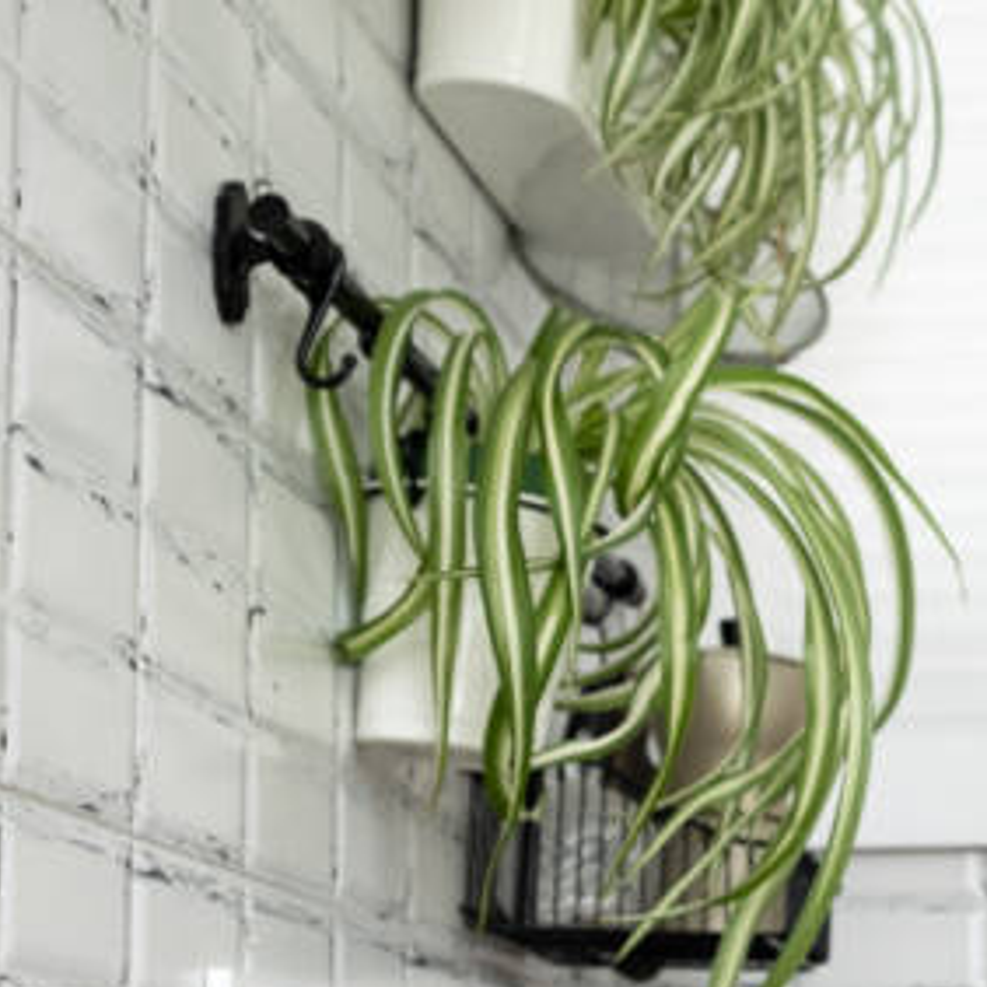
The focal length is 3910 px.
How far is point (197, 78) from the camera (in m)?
1.710
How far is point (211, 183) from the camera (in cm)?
171.6
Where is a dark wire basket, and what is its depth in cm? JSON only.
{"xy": [586, 887], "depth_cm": 200.4}
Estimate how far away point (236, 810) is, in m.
1.716
